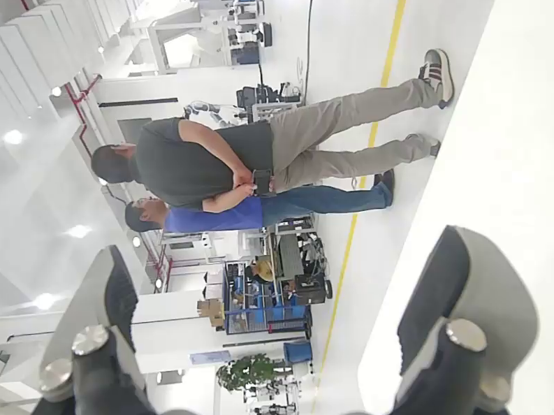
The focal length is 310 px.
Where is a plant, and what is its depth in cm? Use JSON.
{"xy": [248, 371], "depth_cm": 587.1}
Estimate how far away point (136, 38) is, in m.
5.149
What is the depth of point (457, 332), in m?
0.072
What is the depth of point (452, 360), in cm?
6.8
